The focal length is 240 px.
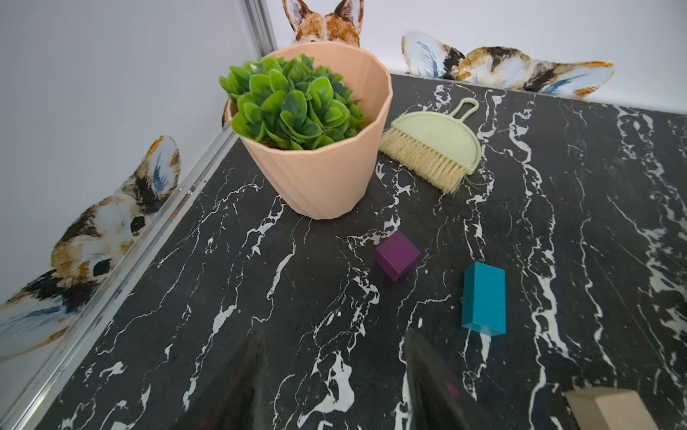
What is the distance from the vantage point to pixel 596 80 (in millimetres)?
350

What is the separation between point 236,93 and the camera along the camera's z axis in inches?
7.24

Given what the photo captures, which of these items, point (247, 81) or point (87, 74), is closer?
point (247, 81)

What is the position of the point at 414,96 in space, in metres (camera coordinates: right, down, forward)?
(0.121, -0.163, 0.370)

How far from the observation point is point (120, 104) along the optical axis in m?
0.285

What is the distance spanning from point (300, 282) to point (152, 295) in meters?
0.156

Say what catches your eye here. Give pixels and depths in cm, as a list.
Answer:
- teal block (482, 297): 20.0 cm
- tan block (609, 408): 15.6 cm
- purple cube (397, 254): 22.1 cm
- peach plant pot (323, 175): 19.2 cm
- green hand brush (435, 146): 30.9 cm

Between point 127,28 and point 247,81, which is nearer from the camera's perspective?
point 247,81

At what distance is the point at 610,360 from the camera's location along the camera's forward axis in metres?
0.194

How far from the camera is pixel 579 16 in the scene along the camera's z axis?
311mm

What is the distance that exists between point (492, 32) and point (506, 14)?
0.078 ft

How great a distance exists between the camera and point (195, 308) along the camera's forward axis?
24.2cm

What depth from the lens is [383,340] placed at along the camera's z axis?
214 mm

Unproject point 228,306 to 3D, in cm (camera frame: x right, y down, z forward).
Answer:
(-10.8, 9.1, 24.0)

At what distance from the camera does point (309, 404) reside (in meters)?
0.196

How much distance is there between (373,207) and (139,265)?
0.275 metres

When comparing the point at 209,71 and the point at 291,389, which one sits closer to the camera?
the point at 291,389

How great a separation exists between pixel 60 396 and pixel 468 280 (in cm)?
37.9
